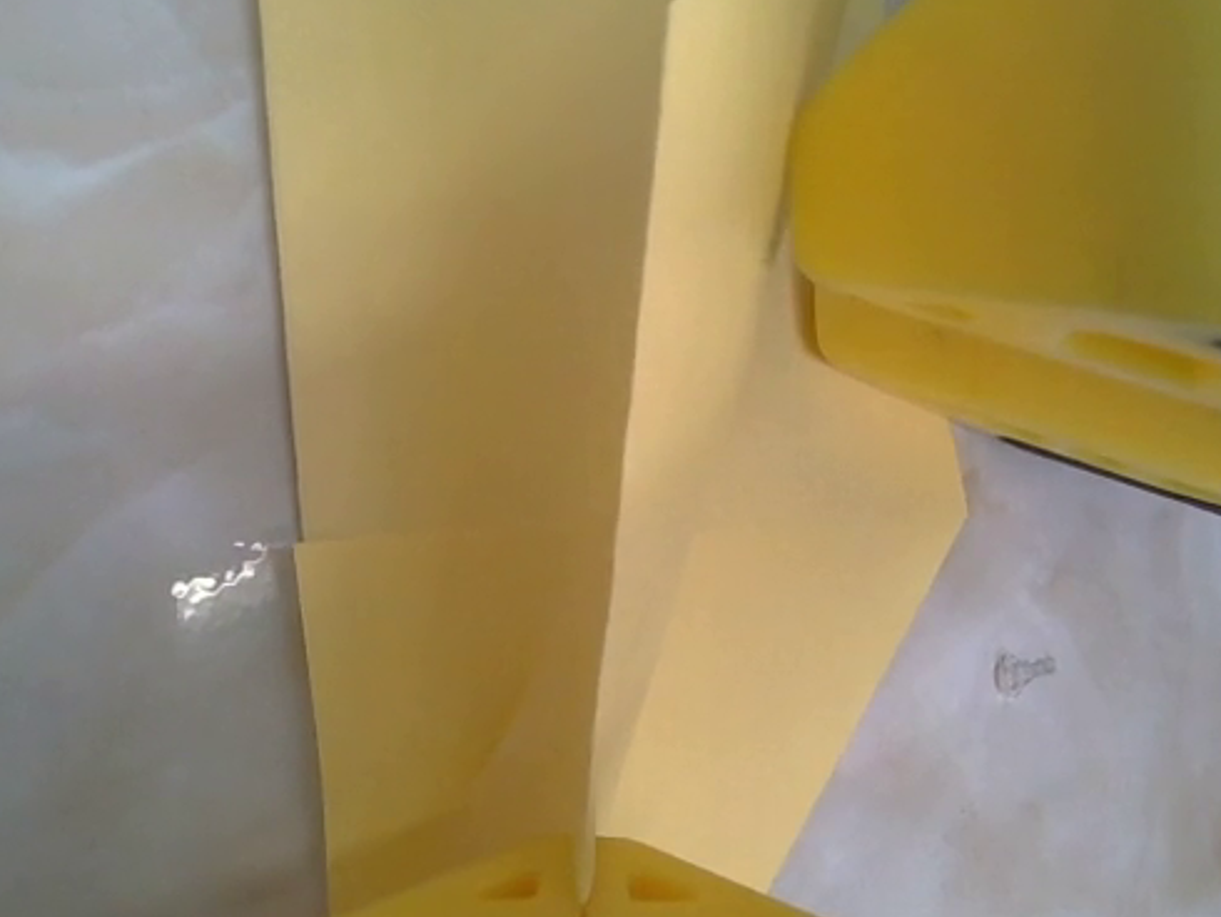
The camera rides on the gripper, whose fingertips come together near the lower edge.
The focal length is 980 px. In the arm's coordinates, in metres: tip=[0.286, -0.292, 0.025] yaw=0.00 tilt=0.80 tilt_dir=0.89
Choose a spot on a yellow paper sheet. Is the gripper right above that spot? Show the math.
Yellow paper sheet: pixel (477, 188)
Spot straight below the gripper: (529, 864)
Error right in the image: about -0.009 m
Error up in the image: about 0.073 m
Image right, in the arm's axes = (cos(yaw), sin(yaw)) = (cos(0.00), sin(0.00)) = (1.000, 0.000)
Image up, in the arm's axes = (-sin(yaw), cos(yaw)) = (0.000, 1.000)
Move = error right * image right + error up * image up = -0.009 * (1.000, 0.000) + 0.073 * (0.000, 1.000) = (-0.009, 0.073) m
Goal = tip + move = (0.286, -0.292) + (-0.009, 0.073) = (0.277, -0.219) m
Distance to move = sqrt((-0.009)^2 + 0.073^2) = 0.074 m
Lined up (within 0.02 m)? 0.074 >= 0.02, so no
